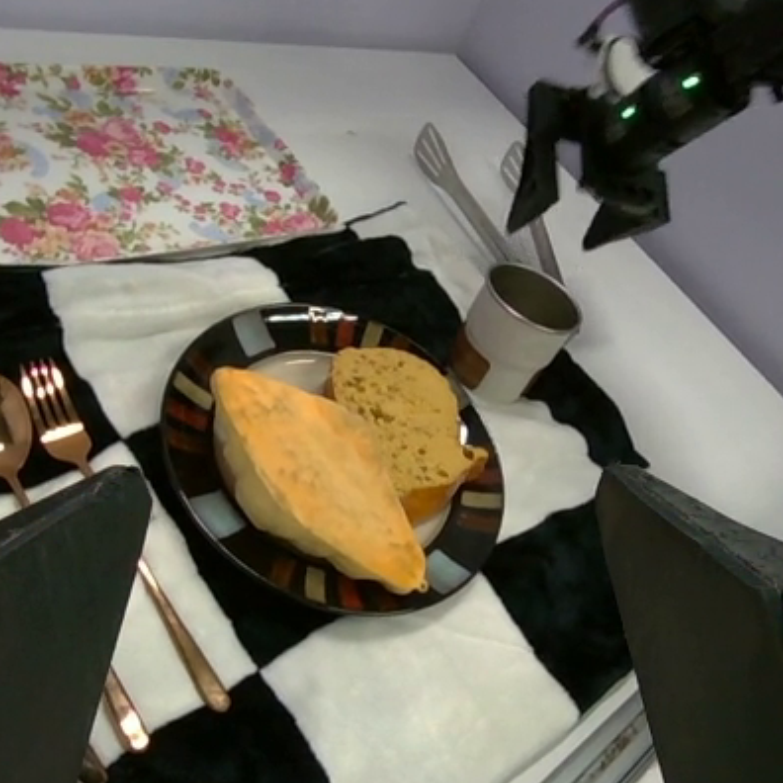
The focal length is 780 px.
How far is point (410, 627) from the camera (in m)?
0.433
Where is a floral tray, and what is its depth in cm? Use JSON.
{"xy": [44, 163], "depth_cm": 55.1}
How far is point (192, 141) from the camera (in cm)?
64.3
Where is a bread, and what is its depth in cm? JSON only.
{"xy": [299, 459], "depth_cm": 41.3}
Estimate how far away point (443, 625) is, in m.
0.444
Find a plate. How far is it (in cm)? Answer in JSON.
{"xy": [285, 341], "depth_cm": 51.2}
